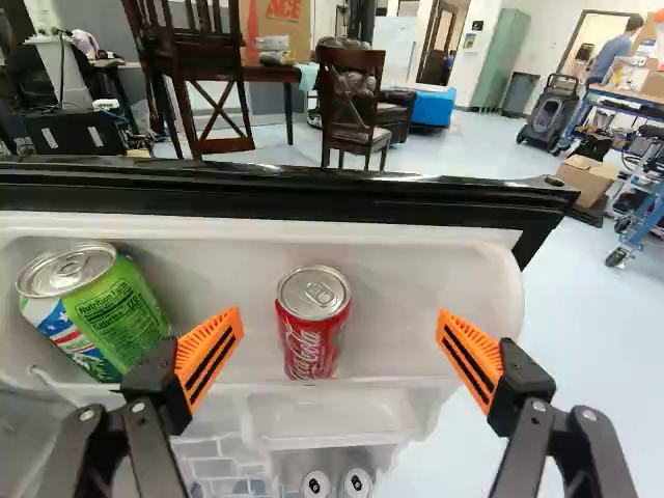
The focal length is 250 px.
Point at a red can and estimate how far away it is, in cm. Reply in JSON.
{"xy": [312, 325], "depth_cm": 16.7}
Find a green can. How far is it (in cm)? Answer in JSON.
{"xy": [99, 312], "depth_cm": 15.3}
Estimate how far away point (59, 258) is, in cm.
16.0
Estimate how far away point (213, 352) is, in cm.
10.9
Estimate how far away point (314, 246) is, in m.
0.196
